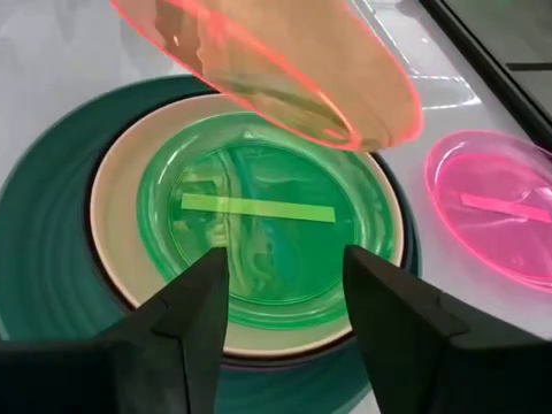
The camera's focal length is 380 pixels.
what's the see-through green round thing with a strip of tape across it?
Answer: a clear green plastic plate
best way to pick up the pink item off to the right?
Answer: grip gently by the rim
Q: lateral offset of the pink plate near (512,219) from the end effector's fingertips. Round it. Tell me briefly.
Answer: Roughly 8 inches right.
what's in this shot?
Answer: A black two-finger gripper over a stack of plates topped by a clear green one, with a translucent orange piece above and a pink plate to the right.
